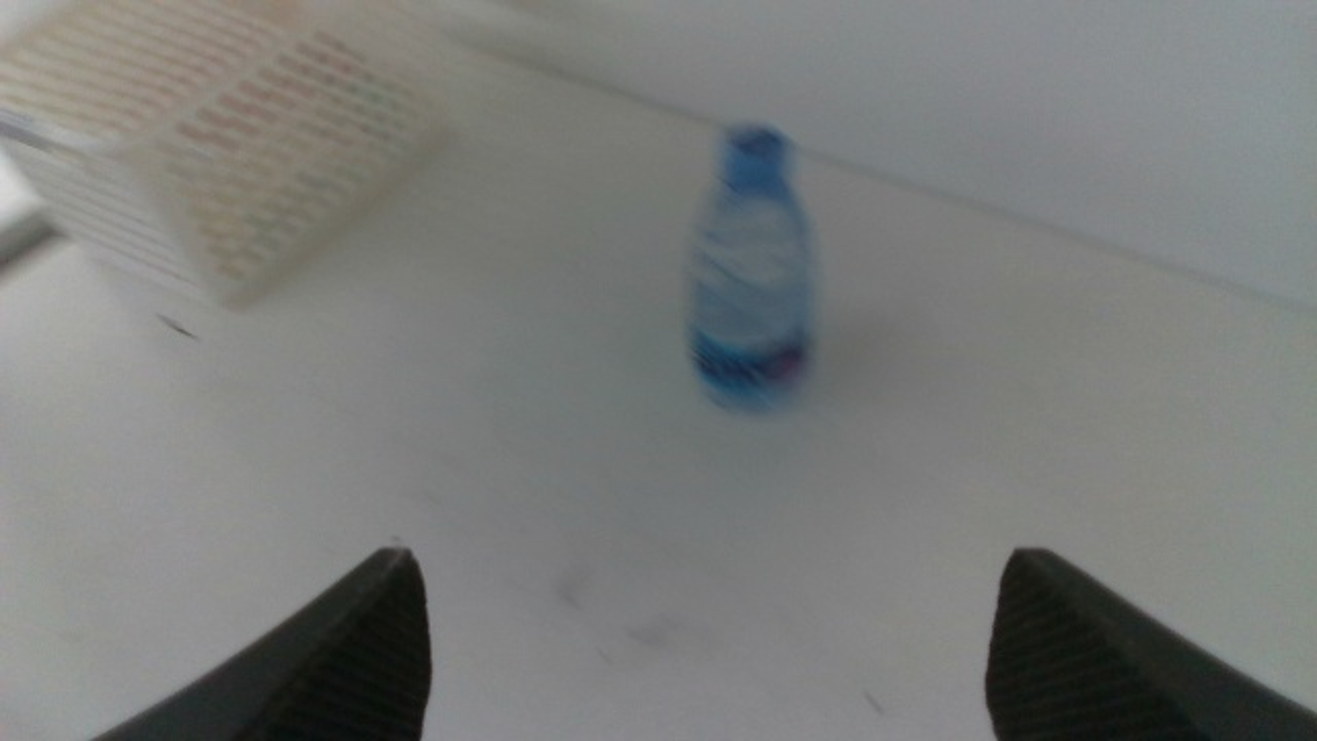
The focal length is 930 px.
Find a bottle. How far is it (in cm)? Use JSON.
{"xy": [752, 278], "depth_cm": 44.8}
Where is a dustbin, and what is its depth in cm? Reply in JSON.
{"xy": [227, 143], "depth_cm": 56.3}
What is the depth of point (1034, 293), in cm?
56.4
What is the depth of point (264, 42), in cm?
77.6
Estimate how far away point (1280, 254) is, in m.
0.536
